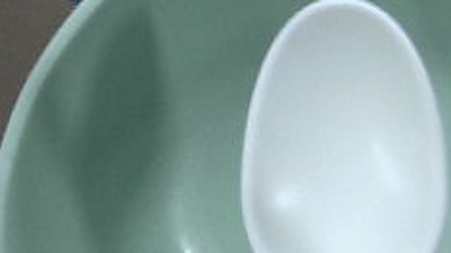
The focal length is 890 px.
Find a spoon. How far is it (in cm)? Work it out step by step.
Location: (342, 148)
Opposite edges: (248, 235), (438, 235)
Span in pixels = 438 - 248 = 190 px
Actual span: about 3.3 cm
Distance from the camera = focal length * actual span / span in pixels = 890 * 3.3 / 190 = 15.5 cm
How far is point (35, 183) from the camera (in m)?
0.17
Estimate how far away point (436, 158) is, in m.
0.16
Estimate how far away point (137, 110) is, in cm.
19.6
